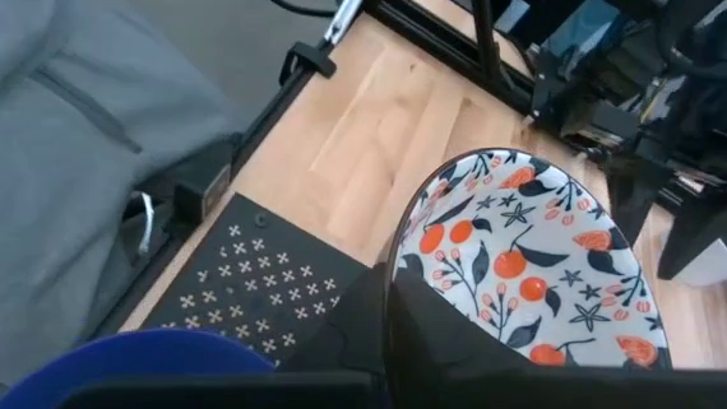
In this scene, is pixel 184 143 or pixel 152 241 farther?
pixel 184 143

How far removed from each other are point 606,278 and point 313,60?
450mm

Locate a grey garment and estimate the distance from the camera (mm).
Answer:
(54, 136), 446 mm

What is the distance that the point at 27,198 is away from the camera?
0.413m

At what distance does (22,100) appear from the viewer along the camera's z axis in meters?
0.434

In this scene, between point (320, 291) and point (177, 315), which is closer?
point (177, 315)

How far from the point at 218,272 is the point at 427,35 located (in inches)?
21.96

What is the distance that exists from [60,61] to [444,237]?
0.535 m

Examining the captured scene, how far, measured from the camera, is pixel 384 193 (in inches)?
18.73

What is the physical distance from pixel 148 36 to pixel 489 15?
1.575 feet

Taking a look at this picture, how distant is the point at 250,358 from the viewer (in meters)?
0.152

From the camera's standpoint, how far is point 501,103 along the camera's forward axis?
26.41 inches

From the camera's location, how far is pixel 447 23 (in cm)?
68.0

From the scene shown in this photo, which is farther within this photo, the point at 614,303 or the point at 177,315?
the point at 177,315

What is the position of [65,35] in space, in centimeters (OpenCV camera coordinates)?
(-36.4, -20.8, 48.9)

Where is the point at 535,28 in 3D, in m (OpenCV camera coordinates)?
(0.348, -0.358, 0.866)

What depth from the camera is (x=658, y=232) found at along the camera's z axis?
2.205 feet

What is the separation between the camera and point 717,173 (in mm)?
307
